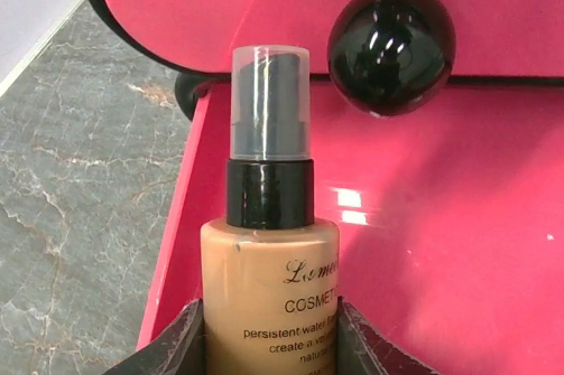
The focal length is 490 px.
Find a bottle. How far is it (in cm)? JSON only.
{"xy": [268, 245], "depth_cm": 11.3}
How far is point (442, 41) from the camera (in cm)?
10.9
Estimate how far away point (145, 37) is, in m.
0.16
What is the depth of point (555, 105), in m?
0.18
